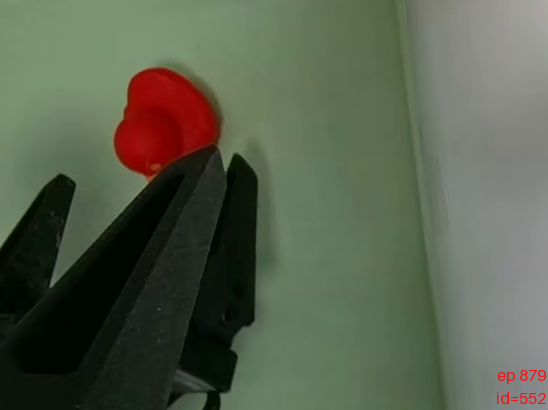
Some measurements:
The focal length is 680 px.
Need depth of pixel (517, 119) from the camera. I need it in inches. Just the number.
10.4
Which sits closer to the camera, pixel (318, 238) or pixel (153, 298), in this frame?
pixel (153, 298)
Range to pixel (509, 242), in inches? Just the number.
10.5
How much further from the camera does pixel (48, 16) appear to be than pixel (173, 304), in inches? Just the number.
10.7
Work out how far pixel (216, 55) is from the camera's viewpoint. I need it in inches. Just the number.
13.1
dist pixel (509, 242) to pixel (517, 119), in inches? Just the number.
2.0
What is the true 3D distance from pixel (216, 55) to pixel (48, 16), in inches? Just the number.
4.1
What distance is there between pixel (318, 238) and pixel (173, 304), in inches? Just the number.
7.9
